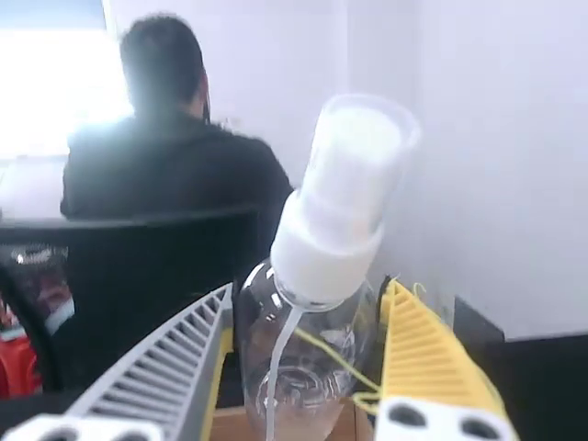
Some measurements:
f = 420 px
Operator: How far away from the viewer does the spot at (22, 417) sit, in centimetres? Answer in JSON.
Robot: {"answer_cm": 46.5}
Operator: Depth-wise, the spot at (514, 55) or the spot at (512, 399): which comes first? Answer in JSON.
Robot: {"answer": "spot at (512, 399)"}
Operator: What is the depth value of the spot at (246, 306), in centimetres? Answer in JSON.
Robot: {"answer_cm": 12.4}
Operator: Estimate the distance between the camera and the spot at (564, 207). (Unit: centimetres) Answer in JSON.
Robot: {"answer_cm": 95.6}
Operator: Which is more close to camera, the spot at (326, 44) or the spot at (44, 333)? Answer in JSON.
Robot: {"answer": "spot at (44, 333)"}
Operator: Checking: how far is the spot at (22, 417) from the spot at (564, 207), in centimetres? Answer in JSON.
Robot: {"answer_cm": 108.5}
